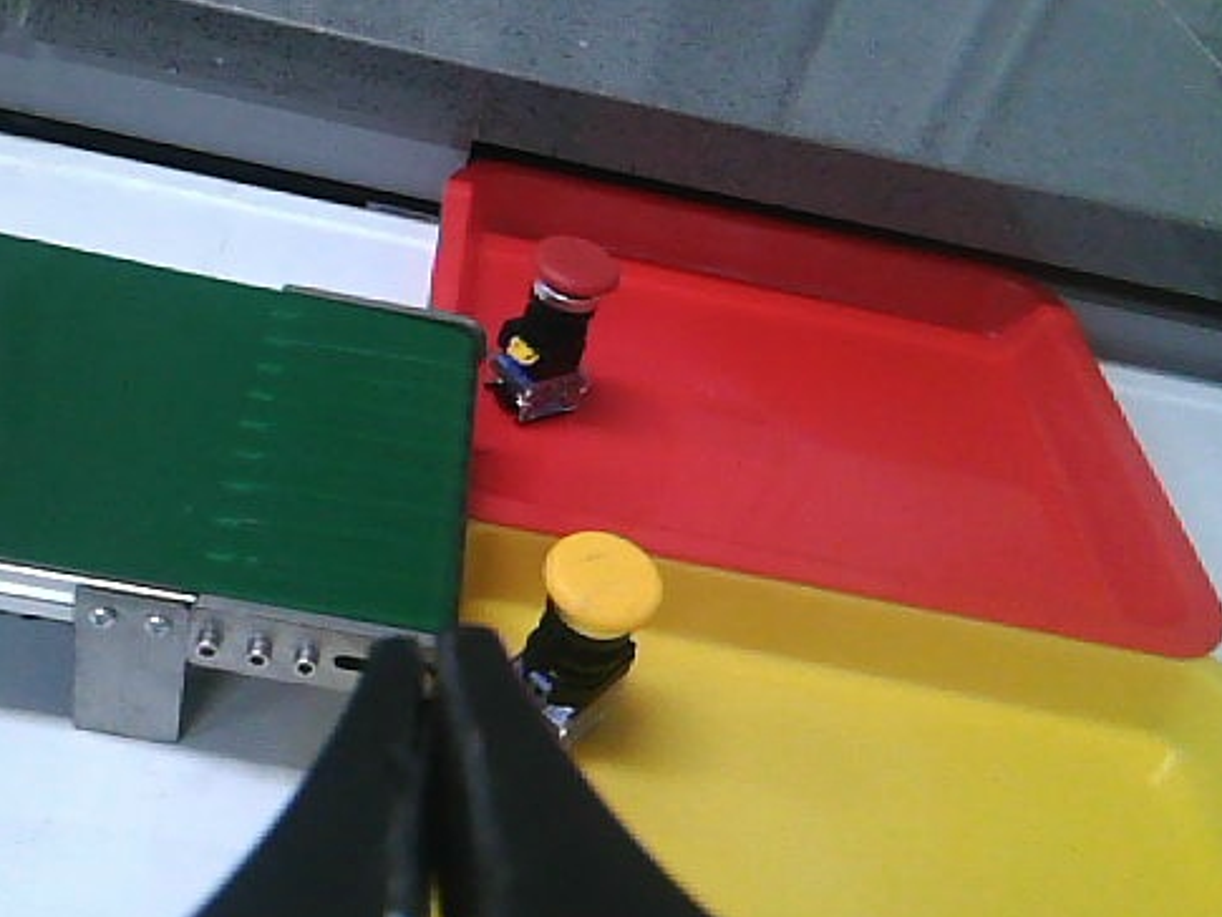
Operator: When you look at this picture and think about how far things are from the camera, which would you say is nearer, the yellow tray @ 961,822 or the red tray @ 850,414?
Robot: the yellow tray
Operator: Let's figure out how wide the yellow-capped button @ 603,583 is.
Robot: 36 millimetres
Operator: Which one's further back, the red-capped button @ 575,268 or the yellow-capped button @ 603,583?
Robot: the red-capped button
